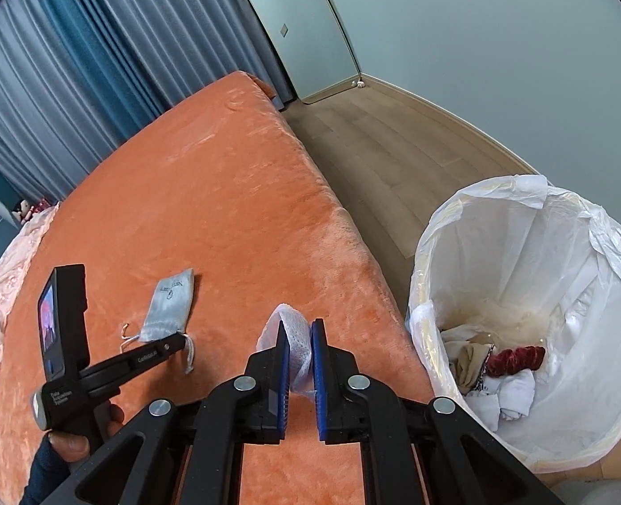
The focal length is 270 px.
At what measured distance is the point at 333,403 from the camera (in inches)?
2.78

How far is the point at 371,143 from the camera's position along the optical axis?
1190mm

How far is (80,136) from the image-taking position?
133.2cm

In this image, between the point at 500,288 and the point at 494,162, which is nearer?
the point at 500,288

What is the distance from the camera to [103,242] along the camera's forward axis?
0.496 m

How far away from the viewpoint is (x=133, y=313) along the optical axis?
0.316 metres

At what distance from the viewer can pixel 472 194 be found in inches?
8.19

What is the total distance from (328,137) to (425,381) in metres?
1.344

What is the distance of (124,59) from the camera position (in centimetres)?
110.4

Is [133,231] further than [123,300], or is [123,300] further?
[133,231]

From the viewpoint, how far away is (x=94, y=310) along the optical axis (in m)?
0.363

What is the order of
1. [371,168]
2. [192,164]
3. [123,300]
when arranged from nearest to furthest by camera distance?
[123,300] < [192,164] < [371,168]

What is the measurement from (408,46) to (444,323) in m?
1.316

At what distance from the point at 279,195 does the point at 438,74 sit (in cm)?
112.1

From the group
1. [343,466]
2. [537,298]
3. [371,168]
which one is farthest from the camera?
[371,168]

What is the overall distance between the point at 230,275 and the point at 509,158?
3.468ft

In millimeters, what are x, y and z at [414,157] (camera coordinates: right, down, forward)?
(432, -392, 1036)

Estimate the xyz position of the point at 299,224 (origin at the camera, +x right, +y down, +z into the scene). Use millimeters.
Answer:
(-12, -32, 307)

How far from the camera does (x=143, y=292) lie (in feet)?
1.097

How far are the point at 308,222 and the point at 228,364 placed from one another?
0.172 m

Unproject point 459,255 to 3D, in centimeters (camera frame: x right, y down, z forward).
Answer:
(14.7, 0.2, 24.5)

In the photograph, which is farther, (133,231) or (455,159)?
(455,159)
